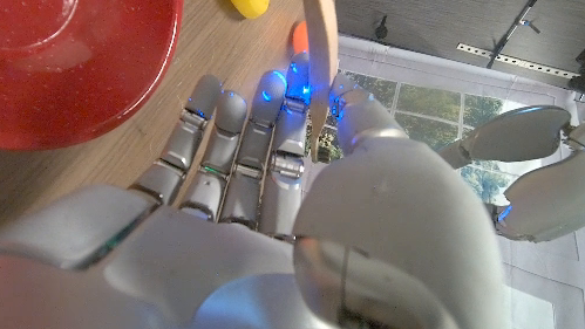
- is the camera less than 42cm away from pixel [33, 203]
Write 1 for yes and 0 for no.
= 1
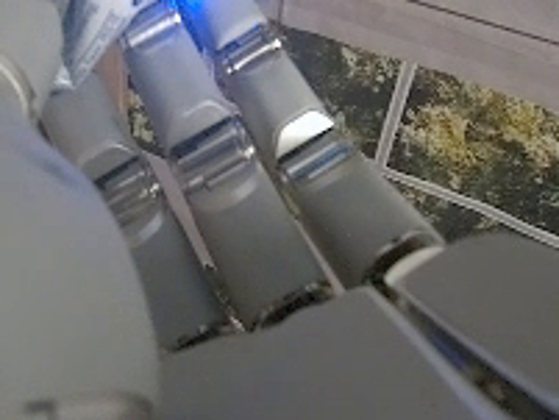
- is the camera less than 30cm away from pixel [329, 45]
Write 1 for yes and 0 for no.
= 0
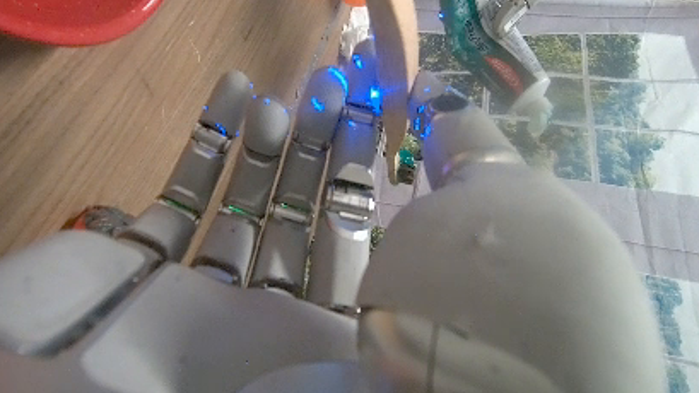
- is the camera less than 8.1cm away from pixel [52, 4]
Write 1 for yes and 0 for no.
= 0
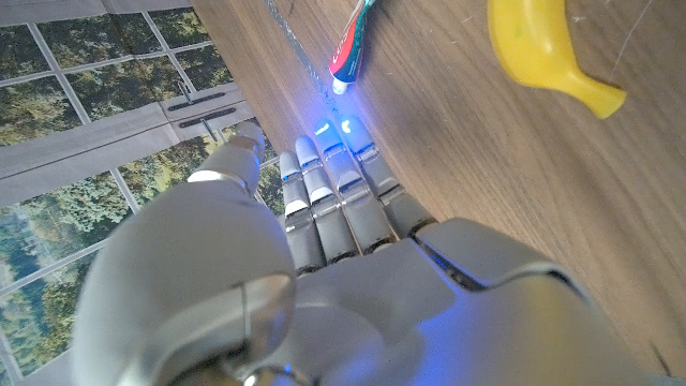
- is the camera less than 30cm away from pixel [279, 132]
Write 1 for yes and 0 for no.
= 0
